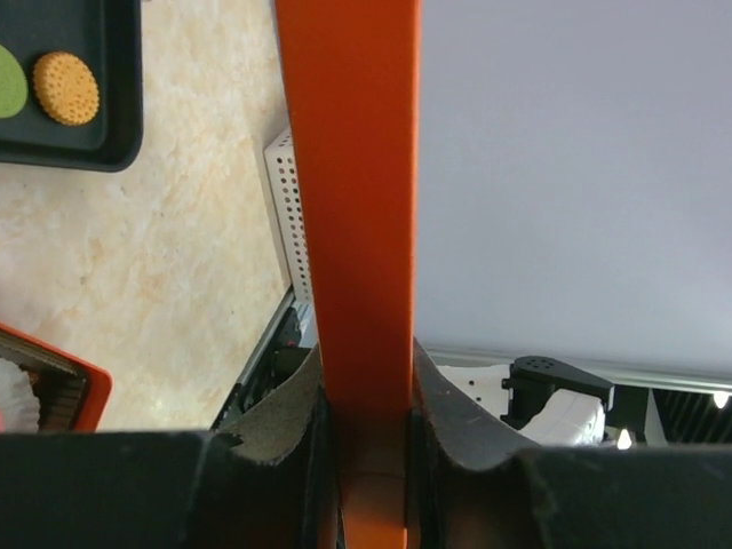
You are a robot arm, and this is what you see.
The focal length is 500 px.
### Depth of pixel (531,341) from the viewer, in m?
Somewhere near 1.010 m.

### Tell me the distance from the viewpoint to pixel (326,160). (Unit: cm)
6.9 cm from the camera.

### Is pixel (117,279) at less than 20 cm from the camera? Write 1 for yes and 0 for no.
0

